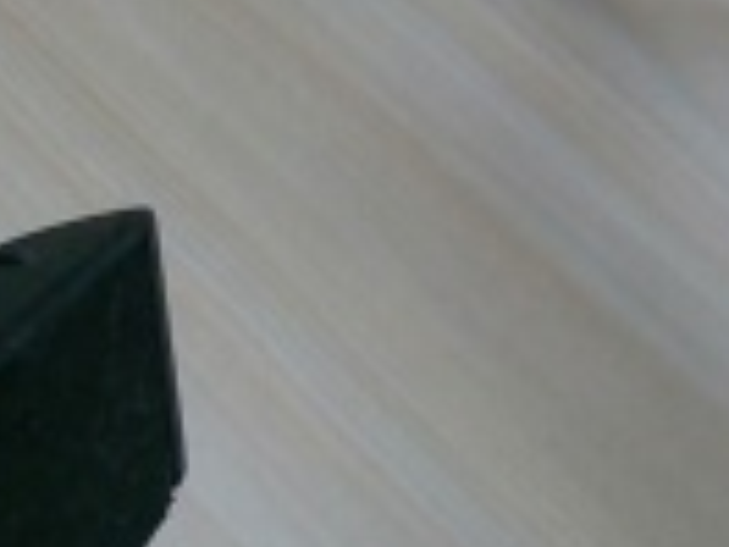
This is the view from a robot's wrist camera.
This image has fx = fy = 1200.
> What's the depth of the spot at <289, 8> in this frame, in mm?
274 millimetres
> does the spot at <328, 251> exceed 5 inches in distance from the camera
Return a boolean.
true
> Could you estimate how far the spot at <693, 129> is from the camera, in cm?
24.0 centimetres
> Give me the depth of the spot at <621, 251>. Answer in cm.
23.8 centimetres
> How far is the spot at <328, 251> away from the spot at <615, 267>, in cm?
5.9 centimetres
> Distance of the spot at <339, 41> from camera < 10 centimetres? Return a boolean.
false
